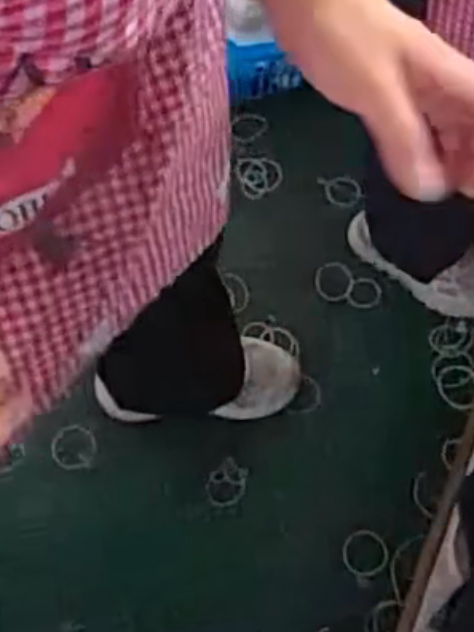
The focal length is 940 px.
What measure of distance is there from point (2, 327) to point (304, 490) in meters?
0.763

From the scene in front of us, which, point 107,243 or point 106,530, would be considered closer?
point 107,243

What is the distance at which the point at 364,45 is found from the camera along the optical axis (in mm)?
437

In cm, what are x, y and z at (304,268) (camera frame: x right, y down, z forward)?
(9.9, -6.6, 135.4)

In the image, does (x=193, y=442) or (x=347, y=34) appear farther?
(x=193, y=442)

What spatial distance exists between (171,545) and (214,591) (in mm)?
87

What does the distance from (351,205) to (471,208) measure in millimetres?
175

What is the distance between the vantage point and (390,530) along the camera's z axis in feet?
3.975

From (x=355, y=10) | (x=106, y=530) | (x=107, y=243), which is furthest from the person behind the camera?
(x=106, y=530)

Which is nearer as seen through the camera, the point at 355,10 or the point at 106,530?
the point at 355,10

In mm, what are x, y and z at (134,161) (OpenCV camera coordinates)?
(-56, -86, 553)

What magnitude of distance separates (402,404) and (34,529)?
519 millimetres

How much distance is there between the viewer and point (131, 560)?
49.61 inches

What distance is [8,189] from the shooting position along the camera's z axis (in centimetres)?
47.1

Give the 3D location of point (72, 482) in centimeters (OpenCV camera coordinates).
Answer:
(-21.9, 22.7, 129.4)

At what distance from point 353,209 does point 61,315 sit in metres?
0.821

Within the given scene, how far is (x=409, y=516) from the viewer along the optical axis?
1.210 m

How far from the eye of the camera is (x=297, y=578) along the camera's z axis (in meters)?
1.218

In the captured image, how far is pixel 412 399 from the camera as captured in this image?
127.4 cm

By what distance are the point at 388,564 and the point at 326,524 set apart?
105 millimetres

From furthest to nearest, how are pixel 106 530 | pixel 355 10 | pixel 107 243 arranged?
pixel 106 530 > pixel 107 243 > pixel 355 10

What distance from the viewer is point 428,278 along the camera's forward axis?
129.9 centimetres

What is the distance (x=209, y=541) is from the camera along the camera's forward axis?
1263 mm
